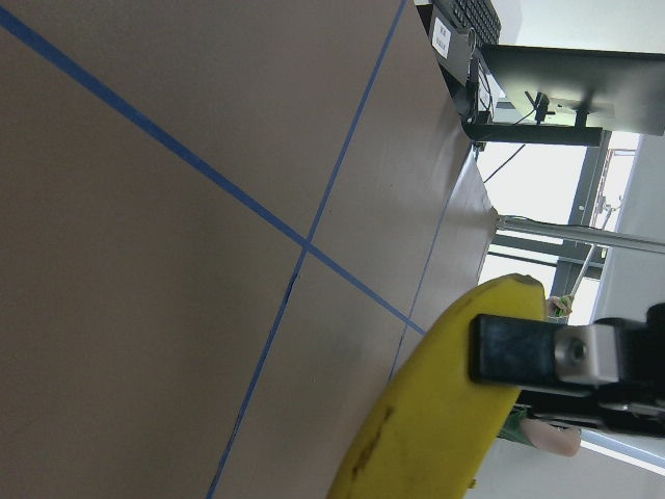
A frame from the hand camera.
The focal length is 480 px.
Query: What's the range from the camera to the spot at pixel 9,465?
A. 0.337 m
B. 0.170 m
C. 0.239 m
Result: A
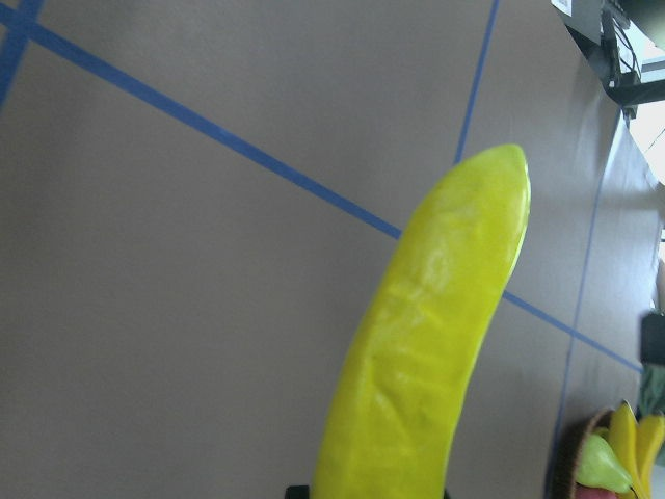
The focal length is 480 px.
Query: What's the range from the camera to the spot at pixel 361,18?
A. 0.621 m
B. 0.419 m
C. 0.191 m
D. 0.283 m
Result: B
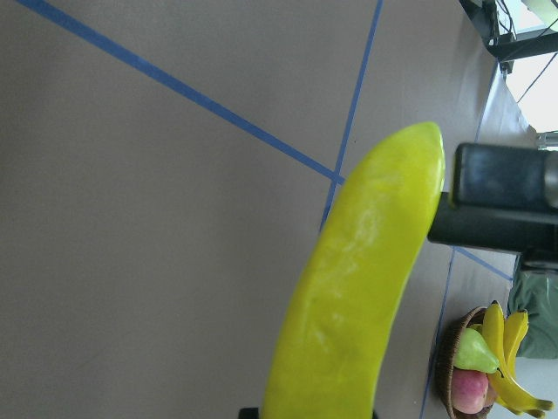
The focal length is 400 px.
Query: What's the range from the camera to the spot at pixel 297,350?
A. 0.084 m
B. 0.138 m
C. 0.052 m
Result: B
